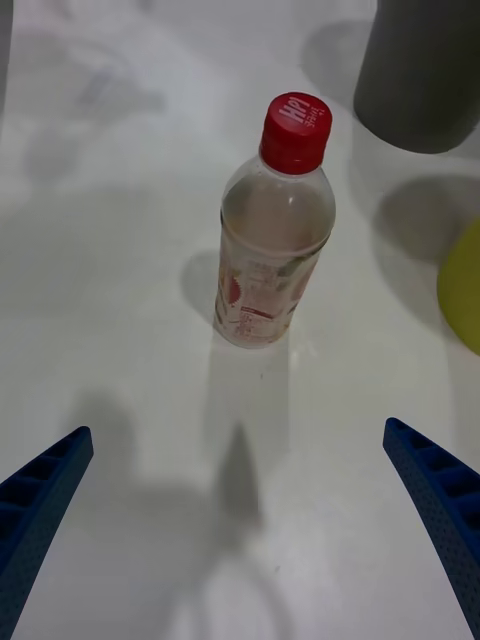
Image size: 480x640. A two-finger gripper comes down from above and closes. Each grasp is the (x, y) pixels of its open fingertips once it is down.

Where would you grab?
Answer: [[226, 174], [348, 173]]

